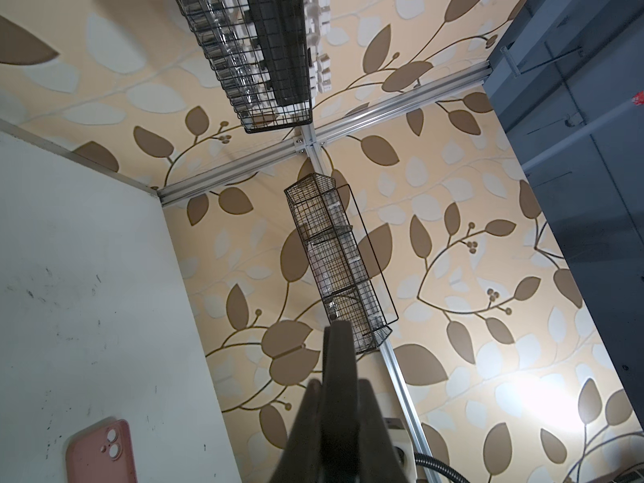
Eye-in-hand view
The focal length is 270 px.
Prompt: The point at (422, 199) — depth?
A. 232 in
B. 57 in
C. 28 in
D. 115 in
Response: C

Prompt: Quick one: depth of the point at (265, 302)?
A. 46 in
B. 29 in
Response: B

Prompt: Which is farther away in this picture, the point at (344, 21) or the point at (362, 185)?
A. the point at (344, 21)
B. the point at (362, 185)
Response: B

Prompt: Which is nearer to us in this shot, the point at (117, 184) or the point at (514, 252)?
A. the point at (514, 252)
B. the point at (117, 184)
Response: B

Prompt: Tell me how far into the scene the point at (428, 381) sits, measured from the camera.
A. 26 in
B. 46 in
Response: A

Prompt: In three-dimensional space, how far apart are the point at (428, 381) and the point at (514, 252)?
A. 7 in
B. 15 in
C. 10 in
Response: B

